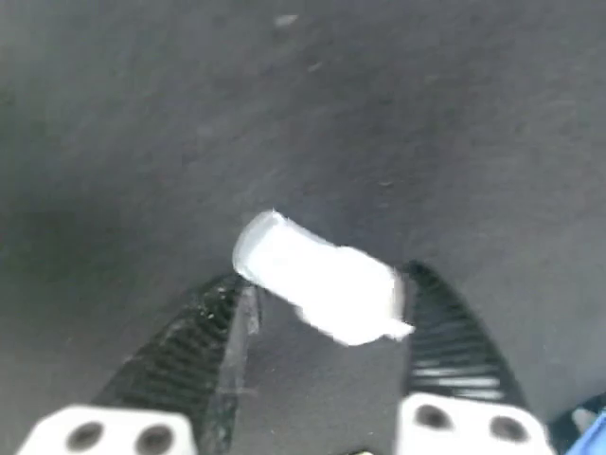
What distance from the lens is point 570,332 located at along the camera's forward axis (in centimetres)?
20.8

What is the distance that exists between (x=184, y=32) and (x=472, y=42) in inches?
2.57

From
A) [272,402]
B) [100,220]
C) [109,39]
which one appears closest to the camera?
[109,39]

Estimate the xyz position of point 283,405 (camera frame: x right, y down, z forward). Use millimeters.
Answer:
(-6, 72, 170)

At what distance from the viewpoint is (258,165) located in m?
0.10

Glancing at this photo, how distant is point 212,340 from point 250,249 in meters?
0.03

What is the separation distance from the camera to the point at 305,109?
9.8cm

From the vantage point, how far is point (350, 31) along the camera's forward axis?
0.09m

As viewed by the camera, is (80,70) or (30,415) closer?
(80,70)

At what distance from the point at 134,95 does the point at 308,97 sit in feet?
0.12

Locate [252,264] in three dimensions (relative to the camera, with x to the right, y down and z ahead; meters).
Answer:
(-0.012, 0.012, 0.116)

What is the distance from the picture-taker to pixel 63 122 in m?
0.09

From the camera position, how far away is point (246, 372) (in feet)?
0.49

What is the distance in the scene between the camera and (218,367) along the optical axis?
9.2 centimetres

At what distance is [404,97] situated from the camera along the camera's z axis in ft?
0.34

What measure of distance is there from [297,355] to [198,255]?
0.06m

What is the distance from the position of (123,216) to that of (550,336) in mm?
198

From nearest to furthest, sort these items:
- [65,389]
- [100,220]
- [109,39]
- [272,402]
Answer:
[109,39], [100,220], [65,389], [272,402]

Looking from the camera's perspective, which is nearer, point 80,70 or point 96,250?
point 80,70

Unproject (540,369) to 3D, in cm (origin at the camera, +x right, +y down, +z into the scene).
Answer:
(12.4, 7.6, 22.2)

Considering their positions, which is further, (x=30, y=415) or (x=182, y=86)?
(x=30, y=415)

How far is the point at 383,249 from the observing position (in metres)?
0.13
